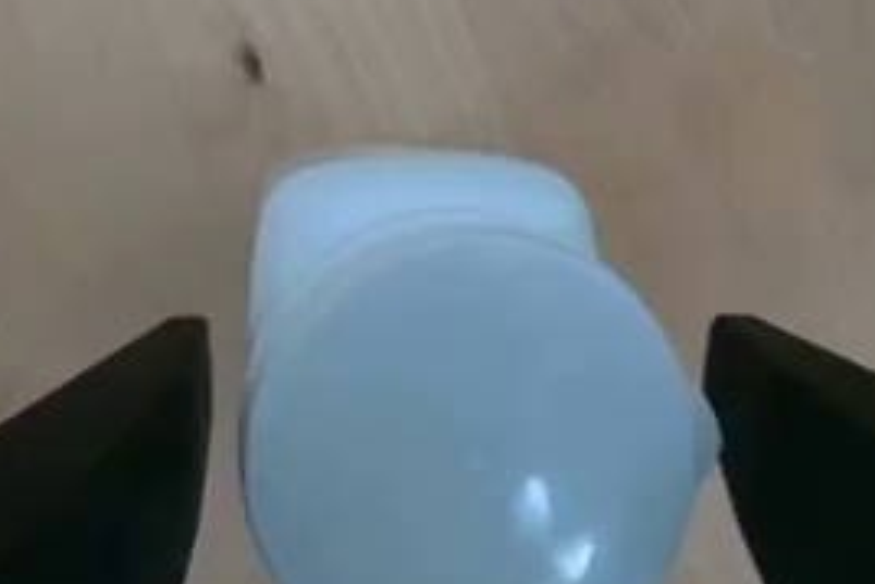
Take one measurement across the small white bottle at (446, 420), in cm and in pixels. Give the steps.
Actual span ~ 4.0 cm
Opposite edges: (243, 420), (713, 420)
Apparent span = 713 - 243 = 470 px
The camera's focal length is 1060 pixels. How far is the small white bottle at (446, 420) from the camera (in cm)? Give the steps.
Depth = focal length * actual span / apparent span = 1060 * 4.0 / 470 = 9.0 cm
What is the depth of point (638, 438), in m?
0.087
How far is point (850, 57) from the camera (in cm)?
17.7
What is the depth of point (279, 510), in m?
0.084
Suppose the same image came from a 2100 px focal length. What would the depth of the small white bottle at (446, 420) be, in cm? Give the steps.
Depth = focal length * actual span / apparent span = 2100 * 4.0 / 470 = 17.9 cm
